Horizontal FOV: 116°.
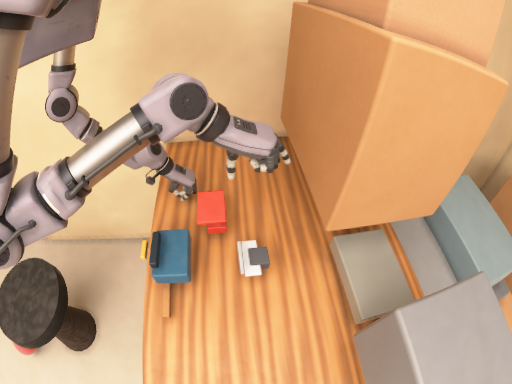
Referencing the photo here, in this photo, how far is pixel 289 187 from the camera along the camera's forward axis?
94.2 centimetres

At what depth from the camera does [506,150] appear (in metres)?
1.50

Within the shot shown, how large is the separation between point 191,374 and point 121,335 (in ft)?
3.16

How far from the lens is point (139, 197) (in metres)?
1.33

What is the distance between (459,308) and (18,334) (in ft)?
4.83

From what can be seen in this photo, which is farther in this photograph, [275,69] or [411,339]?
[275,69]

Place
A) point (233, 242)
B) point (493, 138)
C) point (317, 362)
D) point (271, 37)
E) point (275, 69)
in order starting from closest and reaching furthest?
1. point (317, 362)
2. point (233, 242)
3. point (271, 37)
4. point (275, 69)
5. point (493, 138)

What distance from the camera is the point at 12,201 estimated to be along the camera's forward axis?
0.20 meters

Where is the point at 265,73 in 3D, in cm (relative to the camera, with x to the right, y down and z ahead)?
(3.8, -47.6, 93.8)

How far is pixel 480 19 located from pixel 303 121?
50.1 centimetres

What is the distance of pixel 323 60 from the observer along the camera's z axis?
0.47 meters

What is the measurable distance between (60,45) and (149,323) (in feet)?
2.11

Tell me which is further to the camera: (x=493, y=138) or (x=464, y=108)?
(x=493, y=138)

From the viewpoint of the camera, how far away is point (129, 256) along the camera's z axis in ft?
4.91

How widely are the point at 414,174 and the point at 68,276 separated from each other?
76.02 inches

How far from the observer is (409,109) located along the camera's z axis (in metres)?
0.33

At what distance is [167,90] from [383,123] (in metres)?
0.31

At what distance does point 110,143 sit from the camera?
9.75 inches

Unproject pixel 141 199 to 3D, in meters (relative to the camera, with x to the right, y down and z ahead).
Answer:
(-0.656, 0.043, 1.346)

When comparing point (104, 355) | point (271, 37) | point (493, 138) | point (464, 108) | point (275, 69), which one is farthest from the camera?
point (493, 138)

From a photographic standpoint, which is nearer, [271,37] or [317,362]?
[317,362]

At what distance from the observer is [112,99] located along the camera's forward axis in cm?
89.8

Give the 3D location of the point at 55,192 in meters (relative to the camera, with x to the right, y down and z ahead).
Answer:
(-0.227, 0.001, 0.224)
